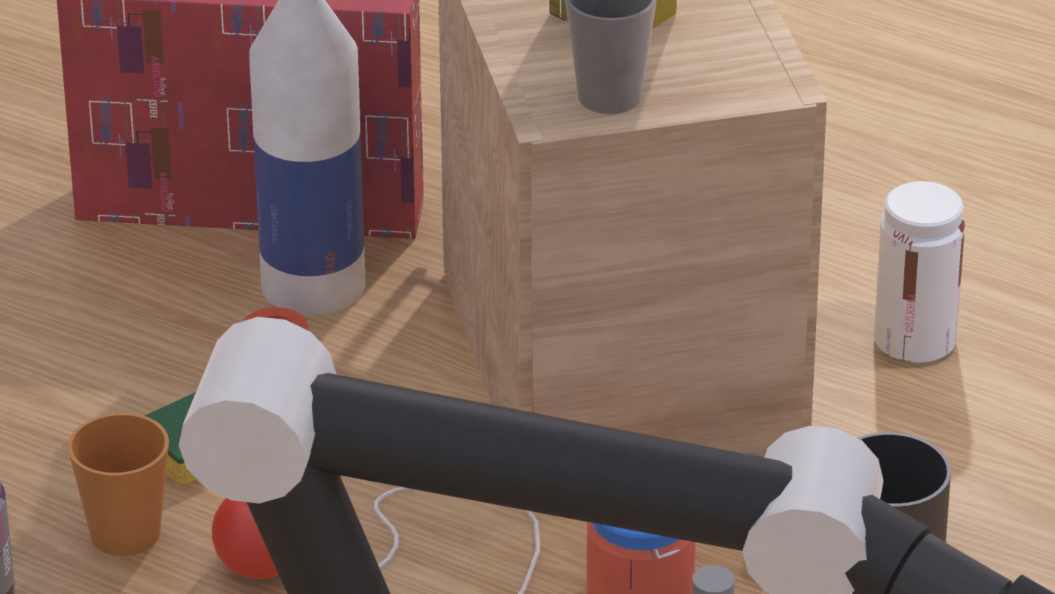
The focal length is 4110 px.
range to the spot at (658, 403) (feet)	10.6
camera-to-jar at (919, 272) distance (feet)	10.9
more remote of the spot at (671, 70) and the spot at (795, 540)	spot at (671, 70)
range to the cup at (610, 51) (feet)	10.0
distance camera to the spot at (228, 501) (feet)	10.3
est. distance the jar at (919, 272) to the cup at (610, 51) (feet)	1.3
